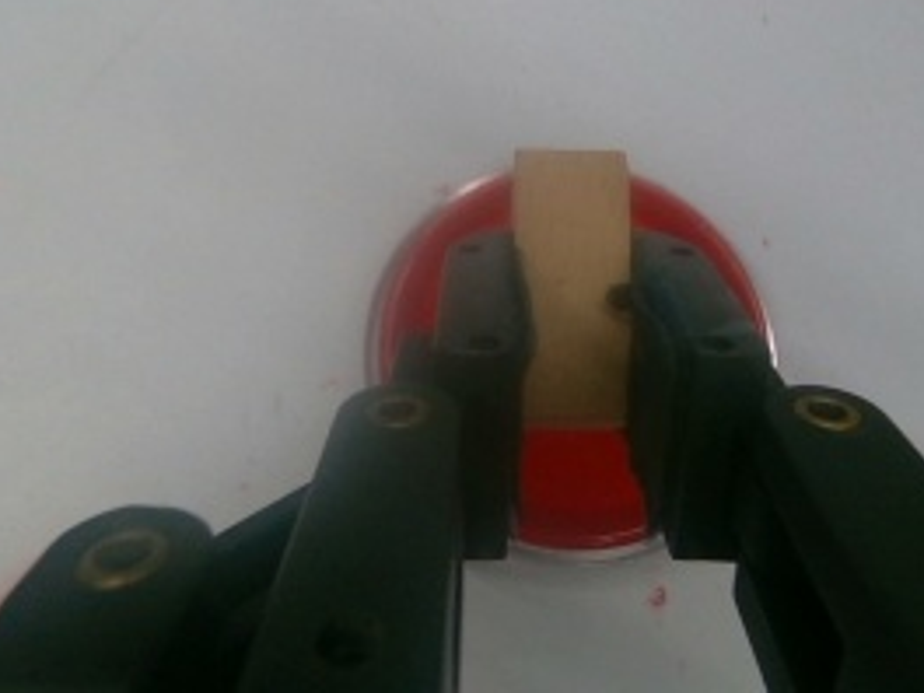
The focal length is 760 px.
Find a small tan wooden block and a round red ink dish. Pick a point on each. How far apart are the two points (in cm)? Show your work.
Small tan wooden block: pixel (572, 183), depth ≈ 10.1 cm
Round red ink dish: pixel (582, 509), depth ≈ 13.7 cm
Offset across the image ≈ 5.5 cm
Depth offset = 13.7 − 10.1 = 3.6 cm
Distance = √(offset across the image² + depth offset²) = √(5.5² + 3.6²) = 6.6 cm
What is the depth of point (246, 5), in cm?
18.7
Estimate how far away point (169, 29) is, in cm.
18.3
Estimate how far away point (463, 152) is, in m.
0.18
